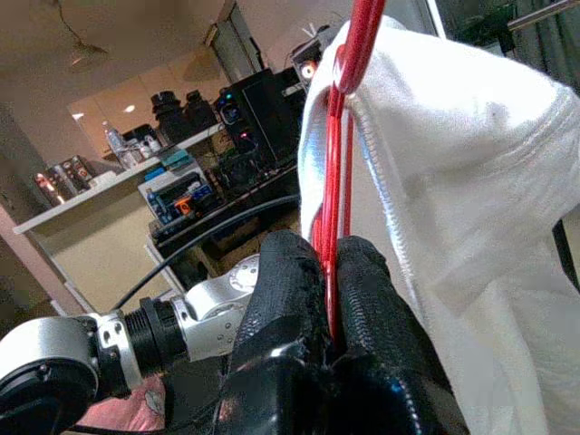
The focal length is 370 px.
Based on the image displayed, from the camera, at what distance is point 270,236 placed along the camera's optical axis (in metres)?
0.090

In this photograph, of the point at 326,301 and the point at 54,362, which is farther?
the point at 54,362

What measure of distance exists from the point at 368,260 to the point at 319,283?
15 mm

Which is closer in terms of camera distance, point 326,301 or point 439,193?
point 326,301

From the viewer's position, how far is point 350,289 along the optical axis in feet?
0.232

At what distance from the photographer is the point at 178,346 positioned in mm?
303

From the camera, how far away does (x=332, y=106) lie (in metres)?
0.097

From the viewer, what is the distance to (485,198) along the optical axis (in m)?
0.141

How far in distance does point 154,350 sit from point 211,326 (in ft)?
0.161

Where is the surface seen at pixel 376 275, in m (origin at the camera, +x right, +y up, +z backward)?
(0.017, -0.013, -0.075)

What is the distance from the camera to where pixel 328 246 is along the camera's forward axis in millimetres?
86

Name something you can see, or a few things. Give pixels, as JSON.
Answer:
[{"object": "red hanger", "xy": [350, 82]}]

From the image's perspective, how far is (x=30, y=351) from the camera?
0.841 ft

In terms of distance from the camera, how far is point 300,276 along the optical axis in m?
0.070

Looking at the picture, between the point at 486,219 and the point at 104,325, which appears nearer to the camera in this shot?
the point at 486,219

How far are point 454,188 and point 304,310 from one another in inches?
3.96

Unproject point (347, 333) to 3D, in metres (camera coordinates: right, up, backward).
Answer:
(0.010, -0.021, -0.064)

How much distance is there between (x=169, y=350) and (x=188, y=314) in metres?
0.032
